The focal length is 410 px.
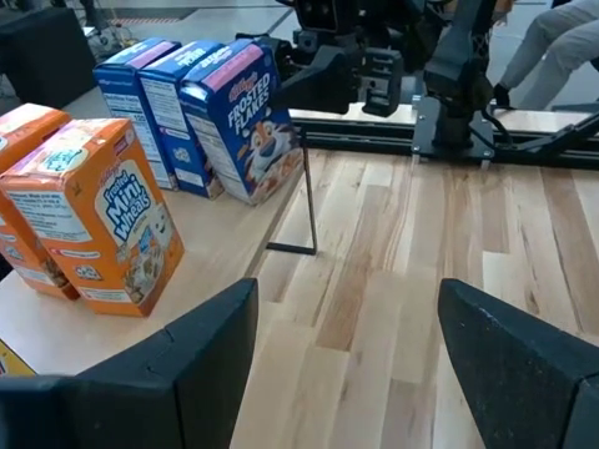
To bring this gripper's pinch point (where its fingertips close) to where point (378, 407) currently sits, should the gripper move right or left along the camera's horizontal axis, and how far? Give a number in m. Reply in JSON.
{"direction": "right", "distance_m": 0.059}

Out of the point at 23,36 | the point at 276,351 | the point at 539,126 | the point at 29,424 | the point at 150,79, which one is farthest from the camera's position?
the point at 23,36

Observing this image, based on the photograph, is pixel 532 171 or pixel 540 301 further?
pixel 532 171

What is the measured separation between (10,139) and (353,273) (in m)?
0.362

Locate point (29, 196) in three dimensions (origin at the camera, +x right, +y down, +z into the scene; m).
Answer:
(-0.147, -0.015, 0.225)

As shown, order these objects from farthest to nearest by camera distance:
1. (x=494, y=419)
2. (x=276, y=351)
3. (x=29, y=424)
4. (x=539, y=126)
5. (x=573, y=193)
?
(x=539, y=126), (x=573, y=193), (x=276, y=351), (x=494, y=419), (x=29, y=424)

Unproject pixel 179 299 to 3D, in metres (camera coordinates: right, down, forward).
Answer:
(-0.089, 0.056, 0.303)

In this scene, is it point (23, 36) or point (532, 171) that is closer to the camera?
point (532, 171)

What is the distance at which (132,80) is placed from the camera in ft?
1.083

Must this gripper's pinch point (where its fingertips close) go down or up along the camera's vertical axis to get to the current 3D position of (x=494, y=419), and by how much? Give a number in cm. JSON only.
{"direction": "down", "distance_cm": 1.9}

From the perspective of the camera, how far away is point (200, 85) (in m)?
0.297

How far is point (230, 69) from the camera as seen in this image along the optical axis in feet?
0.994

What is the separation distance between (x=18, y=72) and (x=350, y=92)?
132.32 inches

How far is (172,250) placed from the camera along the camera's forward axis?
1.053 ft

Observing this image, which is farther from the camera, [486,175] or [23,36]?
[23,36]

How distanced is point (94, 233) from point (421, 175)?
0.509m

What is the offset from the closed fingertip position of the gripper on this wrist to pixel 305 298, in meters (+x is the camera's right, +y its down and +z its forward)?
(-0.008, 0.067, 0.367)

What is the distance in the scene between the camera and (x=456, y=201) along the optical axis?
57.6 cm

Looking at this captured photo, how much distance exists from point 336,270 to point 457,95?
1.003ft

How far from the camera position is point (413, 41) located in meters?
0.438

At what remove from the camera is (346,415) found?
368 mm

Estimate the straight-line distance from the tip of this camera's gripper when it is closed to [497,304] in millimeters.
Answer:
37

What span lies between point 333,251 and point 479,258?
0.183 meters

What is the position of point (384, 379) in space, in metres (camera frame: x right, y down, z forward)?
(0.084, 0.152, 0.390)

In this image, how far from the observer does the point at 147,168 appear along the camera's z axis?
28.6cm

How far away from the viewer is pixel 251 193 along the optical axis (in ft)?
1.180

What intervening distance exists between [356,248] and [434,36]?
0.269m
